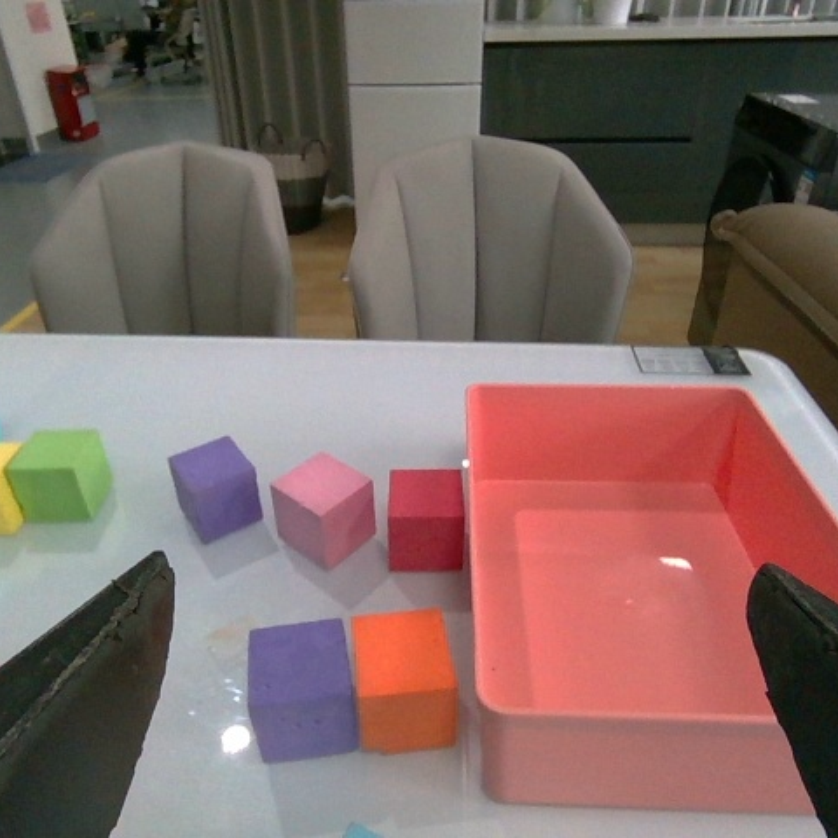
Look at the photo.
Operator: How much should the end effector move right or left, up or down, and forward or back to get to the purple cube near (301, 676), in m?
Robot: The purple cube near (301, 676) is 0.070 meters left, 0.264 meters down and 0.206 meters forward.
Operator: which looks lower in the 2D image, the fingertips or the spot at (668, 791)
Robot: The spot at (668, 791) is lower in the 2D image.
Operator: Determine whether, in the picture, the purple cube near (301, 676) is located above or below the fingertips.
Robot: The purple cube near (301, 676) appears below the fingertips in the picture.
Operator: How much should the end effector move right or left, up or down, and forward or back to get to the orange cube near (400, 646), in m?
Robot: The orange cube near (400, 646) is 0.011 meters left, 0.262 meters down and 0.227 meters forward.
